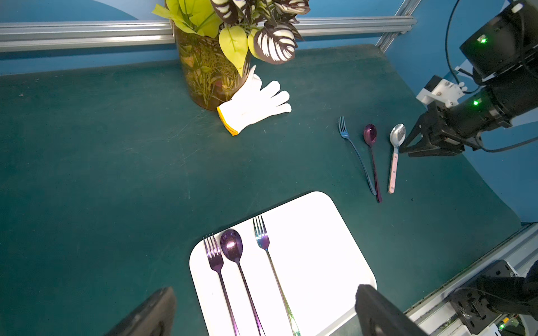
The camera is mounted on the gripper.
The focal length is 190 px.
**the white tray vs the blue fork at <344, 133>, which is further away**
The blue fork

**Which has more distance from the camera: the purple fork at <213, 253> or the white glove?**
The white glove

